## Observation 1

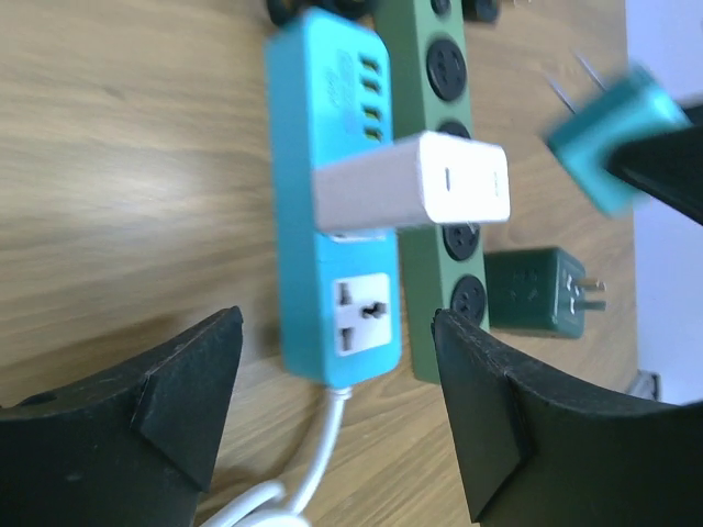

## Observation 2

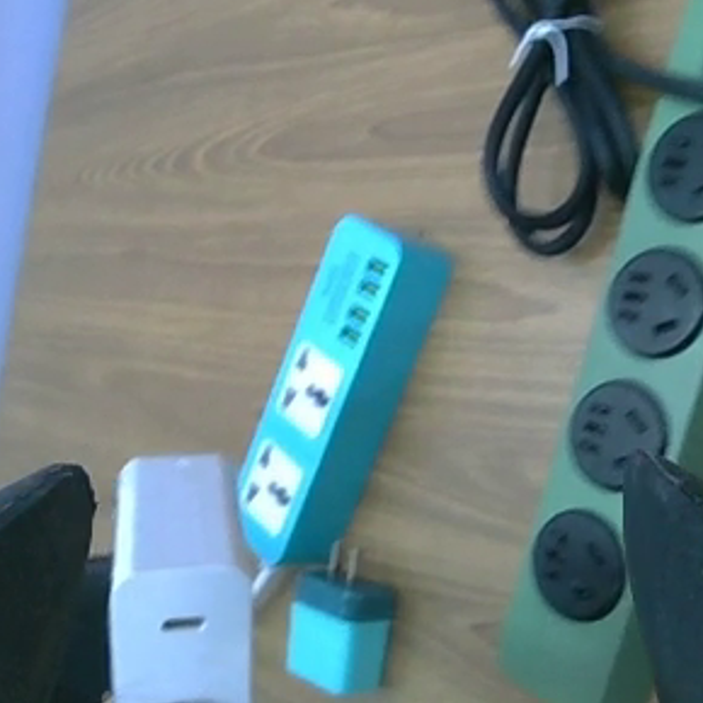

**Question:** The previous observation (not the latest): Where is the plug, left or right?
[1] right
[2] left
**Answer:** [1] right

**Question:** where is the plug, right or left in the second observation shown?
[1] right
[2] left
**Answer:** [2] left

